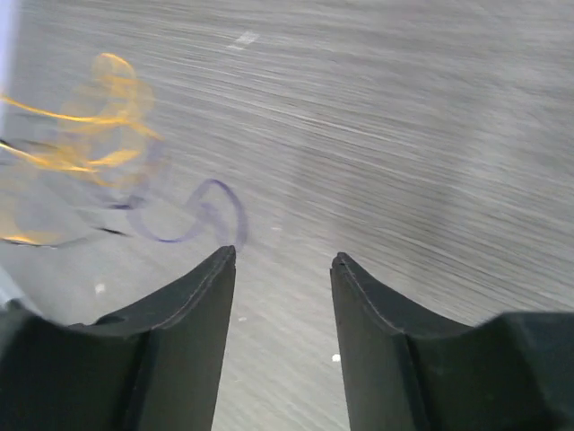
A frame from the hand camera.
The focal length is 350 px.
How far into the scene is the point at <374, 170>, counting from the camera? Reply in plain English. Roughly 0.214 metres from the viewpoint.
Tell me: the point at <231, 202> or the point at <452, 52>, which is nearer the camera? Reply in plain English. The closer one is the point at <452, 52>.
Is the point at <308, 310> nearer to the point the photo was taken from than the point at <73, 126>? yes
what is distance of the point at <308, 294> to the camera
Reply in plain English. Its depth is about 0.240 metres.
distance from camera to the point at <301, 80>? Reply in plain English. Close to 0.240 metres.
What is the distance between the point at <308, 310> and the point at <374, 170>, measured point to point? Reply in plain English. About 0.103 metres, straight-line.
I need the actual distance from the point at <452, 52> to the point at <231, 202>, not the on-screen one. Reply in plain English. The distance is about 0.177 metres.
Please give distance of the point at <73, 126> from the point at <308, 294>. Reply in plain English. My estimate is 0.341 metres.
